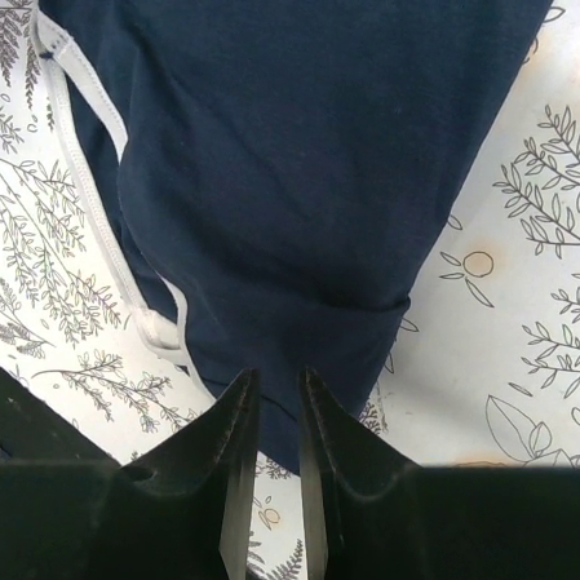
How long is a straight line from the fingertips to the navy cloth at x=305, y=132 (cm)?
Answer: 7.2 cm
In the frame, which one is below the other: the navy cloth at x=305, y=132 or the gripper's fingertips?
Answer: the gripper's fingertips
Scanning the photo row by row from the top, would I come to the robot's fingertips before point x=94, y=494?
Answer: yes
